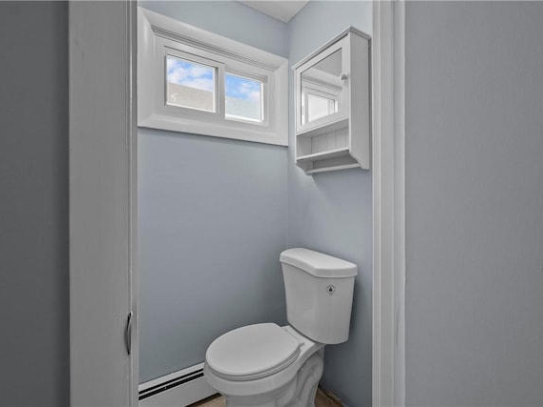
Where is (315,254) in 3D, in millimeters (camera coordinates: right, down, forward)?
(228, 268, 1482)

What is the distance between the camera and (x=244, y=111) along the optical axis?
5.82 feet

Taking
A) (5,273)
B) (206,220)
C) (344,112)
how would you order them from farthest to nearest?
1. (206,220)
2. (344,112)
3. (5,273)

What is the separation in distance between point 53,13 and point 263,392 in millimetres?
1218

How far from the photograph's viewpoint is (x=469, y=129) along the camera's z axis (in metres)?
0.61

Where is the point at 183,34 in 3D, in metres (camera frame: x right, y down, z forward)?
(-0.45, -0.88, 1.48)

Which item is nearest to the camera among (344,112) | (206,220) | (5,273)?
(5,273)

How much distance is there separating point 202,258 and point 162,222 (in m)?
0.29

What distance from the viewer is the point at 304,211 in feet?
5.53

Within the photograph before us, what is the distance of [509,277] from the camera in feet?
1.84

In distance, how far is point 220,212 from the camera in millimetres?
1587

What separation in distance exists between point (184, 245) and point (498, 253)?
1.30 m

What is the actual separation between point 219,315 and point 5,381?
4.33 feet

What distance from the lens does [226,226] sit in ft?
5.27

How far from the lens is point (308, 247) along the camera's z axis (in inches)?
64.8

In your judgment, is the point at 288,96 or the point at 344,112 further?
the point at 288,96

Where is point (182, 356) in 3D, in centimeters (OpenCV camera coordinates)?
(-46, 80, 148)

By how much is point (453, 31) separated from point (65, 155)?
79 centimetres

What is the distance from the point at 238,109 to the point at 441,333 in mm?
1519

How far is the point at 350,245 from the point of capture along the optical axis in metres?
1.38

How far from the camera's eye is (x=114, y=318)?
0.40 m

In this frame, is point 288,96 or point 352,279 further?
point 288,96

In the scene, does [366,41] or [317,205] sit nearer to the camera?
[366,41]
